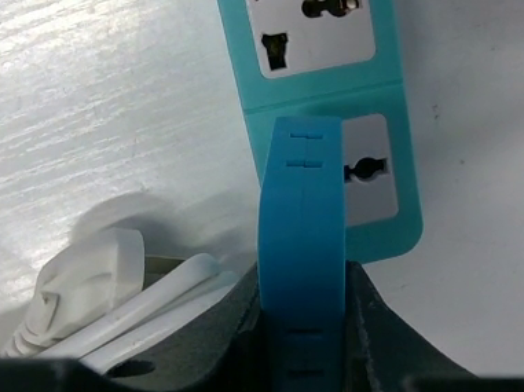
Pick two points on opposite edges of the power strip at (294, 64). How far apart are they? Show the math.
Physical size ≈ 4.8 cm
Endpoints: (235, 78), (397, 41)
Size in pixels = √((397 − 235)² + (78 − 41)²) = 166 px
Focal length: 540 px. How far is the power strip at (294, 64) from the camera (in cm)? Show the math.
Depth = focal length × physical size ÷ size in pixels = 540 × 4.8 ÷ 166 = 15.6 cm
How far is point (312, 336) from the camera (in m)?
0.112
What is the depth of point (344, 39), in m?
0.152
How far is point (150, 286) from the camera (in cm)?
16.3
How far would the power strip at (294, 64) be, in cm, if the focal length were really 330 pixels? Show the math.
Depth = focal length × physical size ÷ size in pixels = 330 × 4.8 ÷ 166 = 9.5 cm
